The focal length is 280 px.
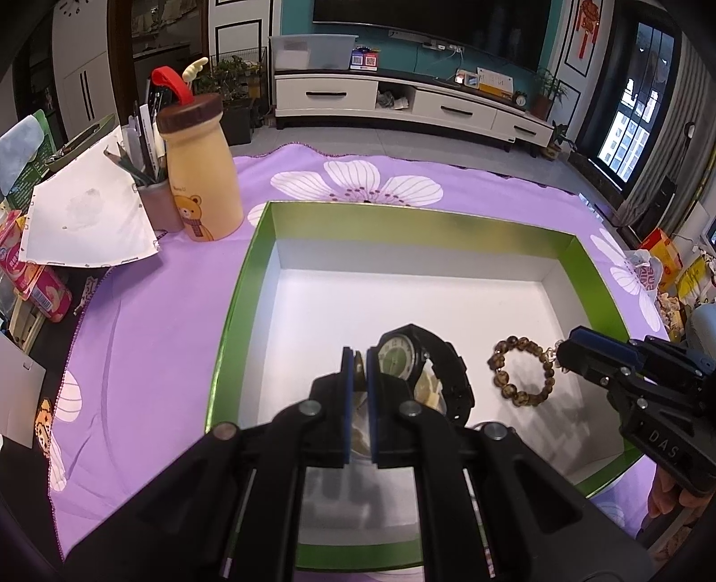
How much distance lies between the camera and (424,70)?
1461 mm

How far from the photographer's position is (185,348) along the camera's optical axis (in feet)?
0.584

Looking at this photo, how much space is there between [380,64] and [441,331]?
1.963 metres

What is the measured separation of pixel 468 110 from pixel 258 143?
1.344 m

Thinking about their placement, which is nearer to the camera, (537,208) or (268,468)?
(268,468)

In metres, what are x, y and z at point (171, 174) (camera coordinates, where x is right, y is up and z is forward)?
(-0.170, 0.100, 0.194)

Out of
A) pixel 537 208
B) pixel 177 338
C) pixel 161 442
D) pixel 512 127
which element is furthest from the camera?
pixel 512 127

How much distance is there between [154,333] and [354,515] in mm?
201

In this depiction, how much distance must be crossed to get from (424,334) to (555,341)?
169mm

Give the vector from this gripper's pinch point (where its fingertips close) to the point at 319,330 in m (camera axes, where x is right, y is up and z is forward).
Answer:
(-0.028, 0.001, 0.070)

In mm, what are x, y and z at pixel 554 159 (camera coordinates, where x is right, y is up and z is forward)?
(1830, 1158, 1871)

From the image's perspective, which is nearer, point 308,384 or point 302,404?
point 302,404

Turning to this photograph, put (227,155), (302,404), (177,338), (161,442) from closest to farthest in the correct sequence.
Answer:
(302,404)
(161,442)
(177,338)
(227,155)

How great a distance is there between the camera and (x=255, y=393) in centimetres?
15.4

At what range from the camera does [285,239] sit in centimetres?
20.4

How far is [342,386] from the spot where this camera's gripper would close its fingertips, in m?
0.040

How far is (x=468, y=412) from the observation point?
0.149 m

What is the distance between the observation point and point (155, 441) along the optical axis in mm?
129

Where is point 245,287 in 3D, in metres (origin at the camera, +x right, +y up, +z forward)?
(-0.061, -0.002, 0.142)

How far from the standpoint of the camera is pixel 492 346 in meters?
0.203

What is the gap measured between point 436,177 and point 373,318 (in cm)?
26.1

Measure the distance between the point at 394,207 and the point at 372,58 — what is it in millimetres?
1685

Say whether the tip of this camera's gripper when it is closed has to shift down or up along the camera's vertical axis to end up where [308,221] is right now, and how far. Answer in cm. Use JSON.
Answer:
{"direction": "up", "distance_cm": 8.0}

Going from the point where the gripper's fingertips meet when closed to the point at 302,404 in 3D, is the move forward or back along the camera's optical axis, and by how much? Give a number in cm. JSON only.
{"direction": "back", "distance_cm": 5.0}

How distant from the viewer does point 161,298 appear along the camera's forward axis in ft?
0.658

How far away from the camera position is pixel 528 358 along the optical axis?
0.198 m

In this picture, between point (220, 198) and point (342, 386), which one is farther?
point (220, 198)
